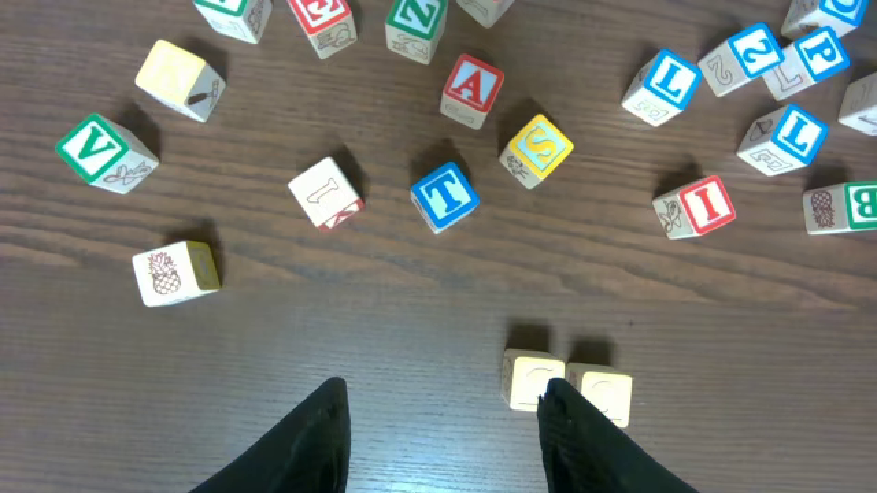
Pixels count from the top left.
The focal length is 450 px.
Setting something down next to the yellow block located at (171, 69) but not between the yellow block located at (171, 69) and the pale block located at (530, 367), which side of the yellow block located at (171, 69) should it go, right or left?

left

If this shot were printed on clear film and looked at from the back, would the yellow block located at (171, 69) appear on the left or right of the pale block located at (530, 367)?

right

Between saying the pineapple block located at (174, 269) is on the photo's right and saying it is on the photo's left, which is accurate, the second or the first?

the second

